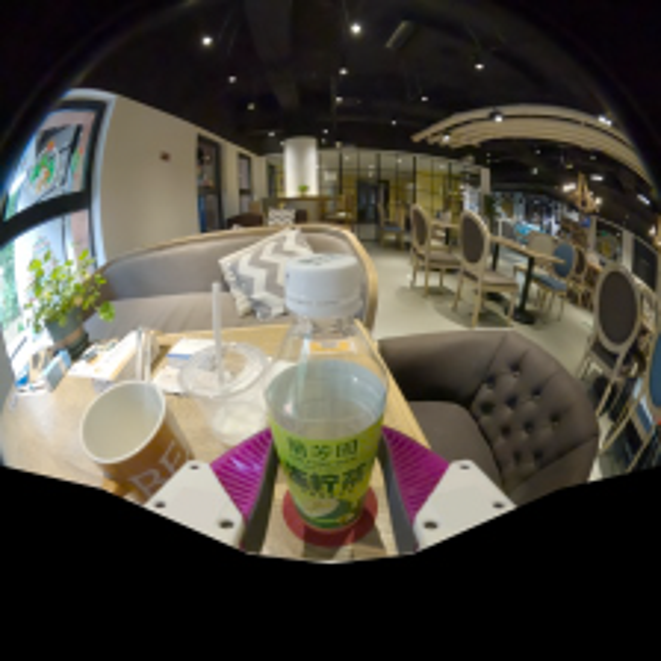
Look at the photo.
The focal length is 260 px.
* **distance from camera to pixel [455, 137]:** 368 cm
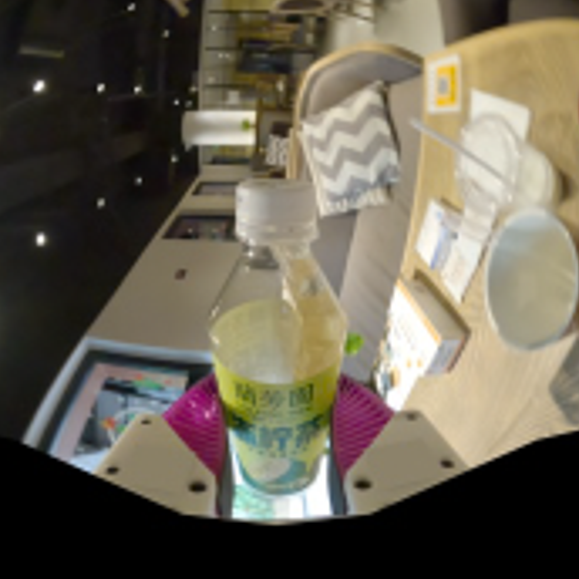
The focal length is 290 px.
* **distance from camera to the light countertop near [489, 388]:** 29 cm
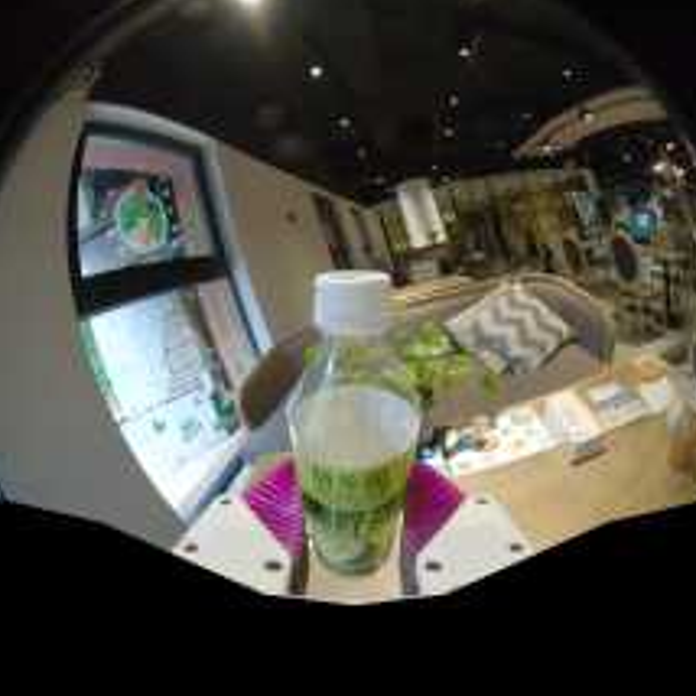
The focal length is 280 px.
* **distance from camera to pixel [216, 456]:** 125 cm
